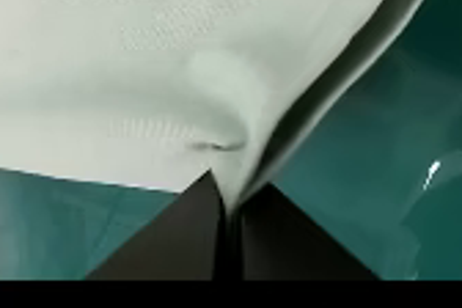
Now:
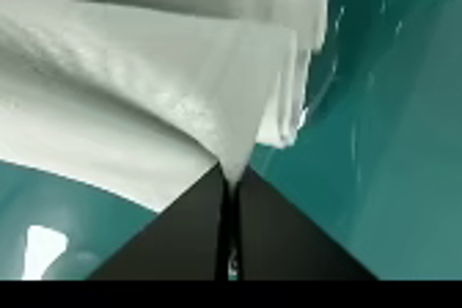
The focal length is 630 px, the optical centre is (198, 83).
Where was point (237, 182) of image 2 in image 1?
on the gripper
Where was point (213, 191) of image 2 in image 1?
on the gripper
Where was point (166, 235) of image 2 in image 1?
on the gripper
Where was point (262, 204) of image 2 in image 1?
on the gripper
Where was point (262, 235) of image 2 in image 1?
on the gripper
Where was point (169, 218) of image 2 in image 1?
on the gripper
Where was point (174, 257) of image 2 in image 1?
on the gripper
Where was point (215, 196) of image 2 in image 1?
on the gripper
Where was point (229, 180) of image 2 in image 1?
on the gripper
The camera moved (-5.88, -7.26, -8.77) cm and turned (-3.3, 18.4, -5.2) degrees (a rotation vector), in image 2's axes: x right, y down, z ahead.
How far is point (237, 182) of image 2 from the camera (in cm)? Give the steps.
Same point in image 1: it moves with the camera, so can't triangulate
Estimated depth ~ 15.1 cm
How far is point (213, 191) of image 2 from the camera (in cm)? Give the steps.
Same point in image 1: it moves with the camera, so can't triangulate
Estimated depth ~ 14.5 cm
